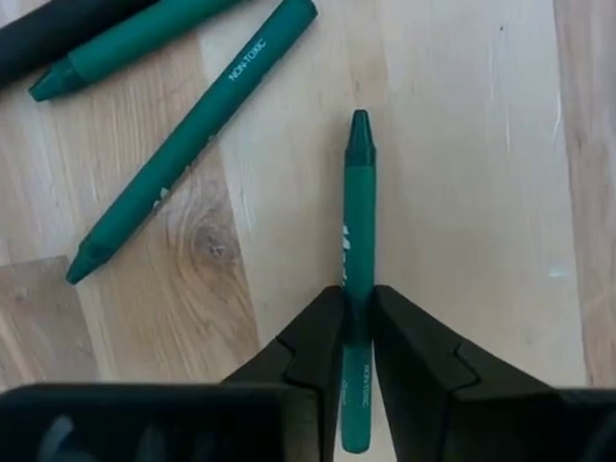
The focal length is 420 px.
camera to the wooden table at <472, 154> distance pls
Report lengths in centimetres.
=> approx. 10.1 cm
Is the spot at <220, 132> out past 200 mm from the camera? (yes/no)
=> no
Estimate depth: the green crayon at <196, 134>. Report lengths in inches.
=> approx. 3.8 in
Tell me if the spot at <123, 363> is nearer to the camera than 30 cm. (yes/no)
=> yes
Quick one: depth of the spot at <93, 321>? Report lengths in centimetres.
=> approx. 10.7 cm
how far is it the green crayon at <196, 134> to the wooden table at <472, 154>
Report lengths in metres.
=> approx. 0.066 m
